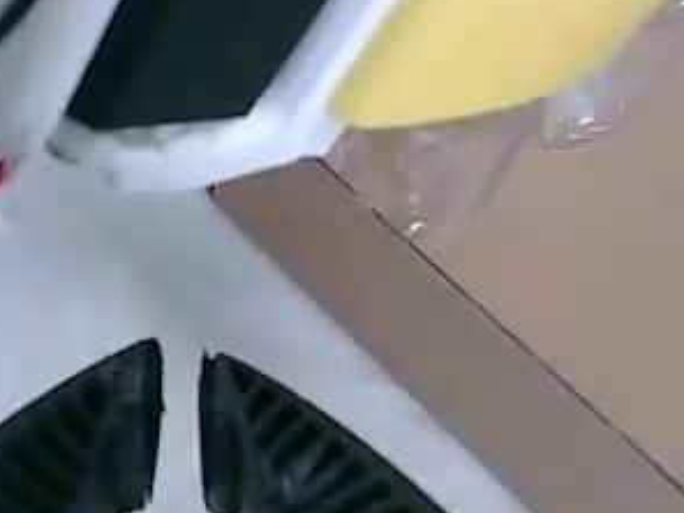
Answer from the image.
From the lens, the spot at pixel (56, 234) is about 22.8 centimetres away.
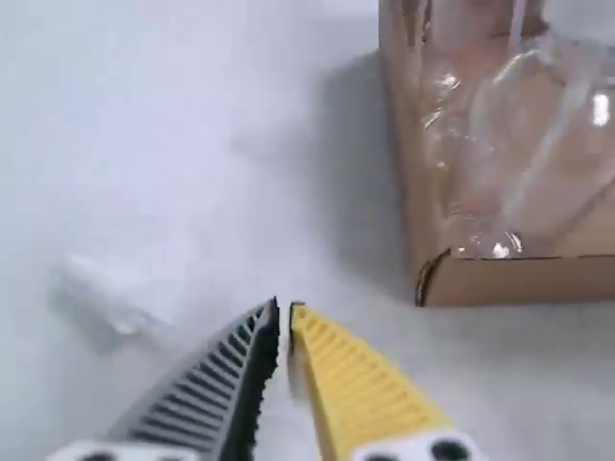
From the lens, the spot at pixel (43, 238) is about 20.4 centimetres away.
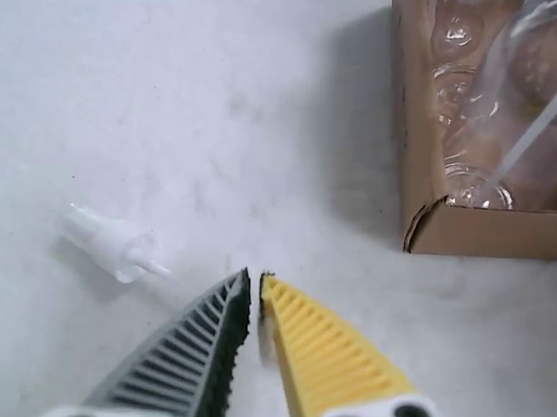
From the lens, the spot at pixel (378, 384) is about 9.1 centimetres away.
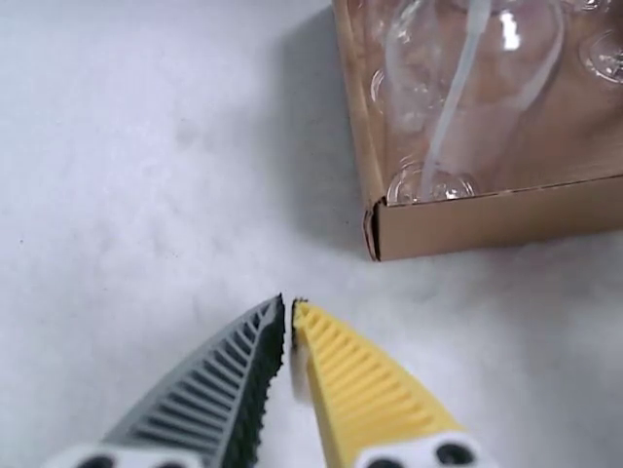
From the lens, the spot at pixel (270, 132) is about 18.9 centimetres away.
